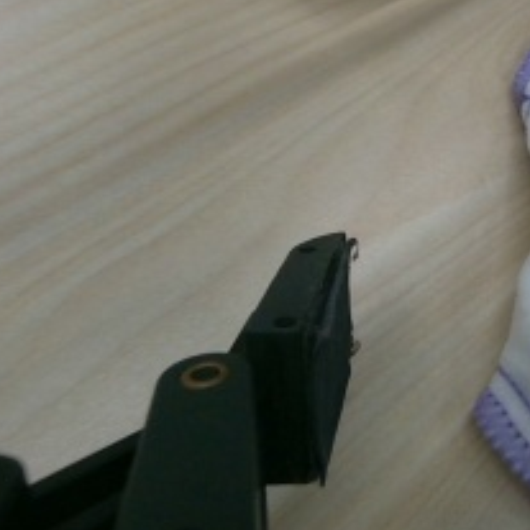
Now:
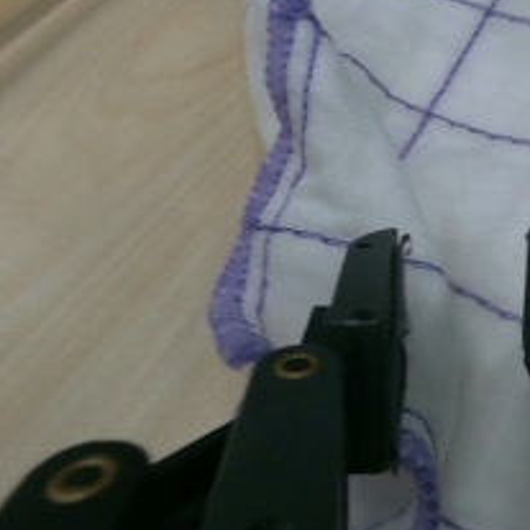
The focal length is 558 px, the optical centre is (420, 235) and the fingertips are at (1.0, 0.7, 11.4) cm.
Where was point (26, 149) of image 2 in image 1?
[440, 84]
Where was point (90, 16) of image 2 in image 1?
out of view
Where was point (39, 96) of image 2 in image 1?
[450, 42]
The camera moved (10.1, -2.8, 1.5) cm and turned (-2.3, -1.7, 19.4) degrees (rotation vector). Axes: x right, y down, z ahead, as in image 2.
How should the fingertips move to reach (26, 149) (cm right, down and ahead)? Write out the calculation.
In image 1: (440, 84)
Lens distortion: small
With the camera's turn undone = (440, 84) rotated by (2.3, 1.7, -19.4) degrees = (401, 59)
Shift in x = 401 − 26 = 375 px
Pixels from centre = 401 − 420 = -19 px
Depth = (focal length × move right − pixels from centre × move ahead) ÷ shift = (558 × 10.1 − (-19) × 1.5) ÷ 375 = (5635.8 − (-28.5)) ÷ 375 = 5664.3 ÷ 375 = 15.1 cm
Right of the camera ≈ -10.8 cm
Down from the camera ≈ -2.4 cm
Offset = (right, down, depth) − fingertips = (-10.8, -2.4, 15.1) − (1.0, 0.7, 11.4) = (-11.8, -3.1, 3.7) cm
Between the fingers? no
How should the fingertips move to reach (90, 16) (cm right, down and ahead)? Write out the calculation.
In image 1: out of view, so can't triangulate
Estimated depth ≈ 16.9 cm
Right of the camera = (x − centre x) × depth ÷ focal length = (90 − 420) × 16.9 ÷ 558 = -10.0 cm
Down from the camera = (y − centre y) × depth ÷ focal length = (16 − 235) × 16.9 ÷ 558 = -6.6 cm
Offset = (right, down, depth) − fingertips = (-10.0, -6.6, 16.9) − (1.0, 0.7, 11.4) = (-11.0, -7.3, 5.5) cm
Between the fingers? no
